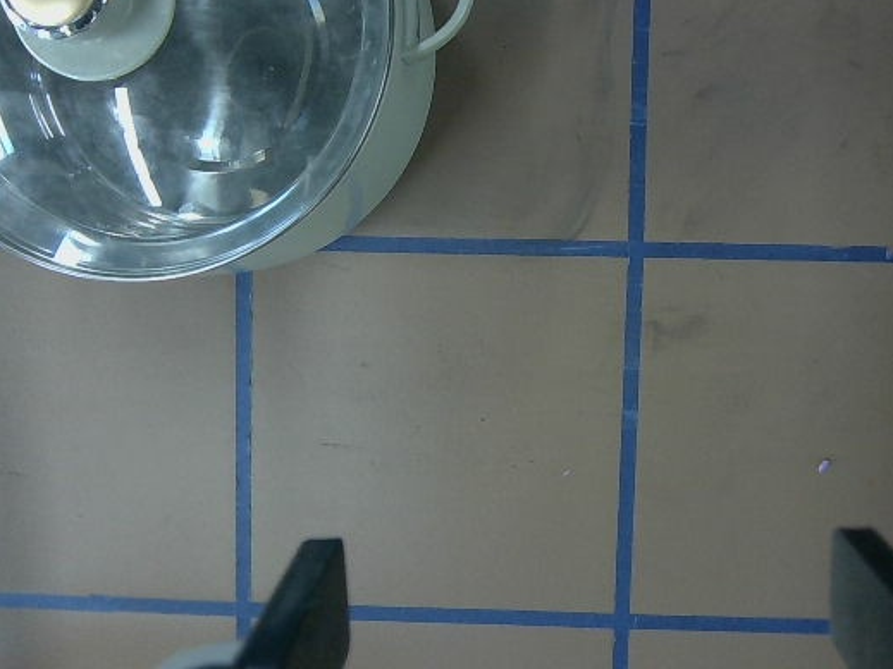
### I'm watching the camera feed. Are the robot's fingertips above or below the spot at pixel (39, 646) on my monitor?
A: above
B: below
A

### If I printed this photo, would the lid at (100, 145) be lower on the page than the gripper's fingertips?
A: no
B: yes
A

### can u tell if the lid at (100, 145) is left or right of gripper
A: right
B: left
B

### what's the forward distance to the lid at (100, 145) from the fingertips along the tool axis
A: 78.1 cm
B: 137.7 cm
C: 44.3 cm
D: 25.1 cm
D

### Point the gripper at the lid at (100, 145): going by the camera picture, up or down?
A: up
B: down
A

